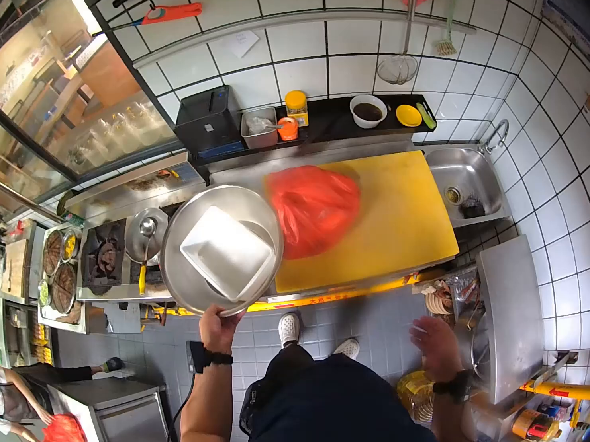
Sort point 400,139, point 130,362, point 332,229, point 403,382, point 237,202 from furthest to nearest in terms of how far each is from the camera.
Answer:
point 130,362 → point 403,382 → point 400,139 → point 237,202 → point 332,229

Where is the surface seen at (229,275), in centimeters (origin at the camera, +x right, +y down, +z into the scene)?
(-18.8, 15.9, 67.7)

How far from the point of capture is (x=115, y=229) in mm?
854

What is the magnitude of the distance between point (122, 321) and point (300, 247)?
3.639 ft

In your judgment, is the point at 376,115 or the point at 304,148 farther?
the point at 304,148

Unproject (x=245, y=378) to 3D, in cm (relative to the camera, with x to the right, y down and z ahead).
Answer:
(-29.1, 96.8, 125.2)

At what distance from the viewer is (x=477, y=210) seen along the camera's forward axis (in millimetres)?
841

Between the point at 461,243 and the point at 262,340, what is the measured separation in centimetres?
128.9

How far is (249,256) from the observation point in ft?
2.248

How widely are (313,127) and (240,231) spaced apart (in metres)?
0.384

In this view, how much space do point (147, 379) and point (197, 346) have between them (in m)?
1.485

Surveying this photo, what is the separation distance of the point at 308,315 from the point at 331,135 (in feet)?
3.330

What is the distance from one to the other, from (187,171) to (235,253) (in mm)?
355

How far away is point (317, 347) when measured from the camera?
127.2cm

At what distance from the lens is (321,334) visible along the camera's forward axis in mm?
1312

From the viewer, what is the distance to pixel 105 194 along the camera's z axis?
0.796 metres

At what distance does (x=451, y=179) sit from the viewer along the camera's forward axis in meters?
0.909

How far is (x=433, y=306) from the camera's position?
1028mm

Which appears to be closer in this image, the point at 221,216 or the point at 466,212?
the point at 221,216

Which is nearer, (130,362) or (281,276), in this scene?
(281,276)

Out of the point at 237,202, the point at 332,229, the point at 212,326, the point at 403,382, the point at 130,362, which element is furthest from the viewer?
the point at 130,362

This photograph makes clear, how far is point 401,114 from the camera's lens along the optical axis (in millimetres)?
676

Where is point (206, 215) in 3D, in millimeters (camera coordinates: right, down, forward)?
(-252, -15, 667)
